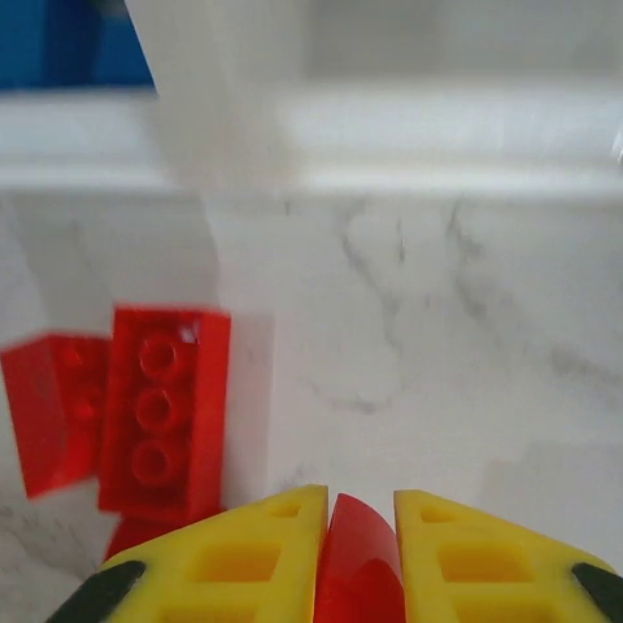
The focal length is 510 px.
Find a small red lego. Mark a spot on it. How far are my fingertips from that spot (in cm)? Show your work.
Where the fingertips would meet: pixel (361, 512), depth ~ 9.3 cm
Small red lego: pixel (53, 373), depth ~ 15.2 cm
Ahead = object depth - fingertip depth = 15.2 - 9.3 = 5.9 cm
Right of the fingertips ~ -9.2 cm
Down from the fingertips ~ -1.9 cm
Distance = sqrt(ahead**2 + right**2 + down**2) = sqrt(5.9**2 + (-9.2)**2 + (-1.9)**2) = 11.1 cm
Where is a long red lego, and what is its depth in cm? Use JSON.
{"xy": [360, 570], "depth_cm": 8.3}
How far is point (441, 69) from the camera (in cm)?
16.5
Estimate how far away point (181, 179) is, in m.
0.15
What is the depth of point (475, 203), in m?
0.16
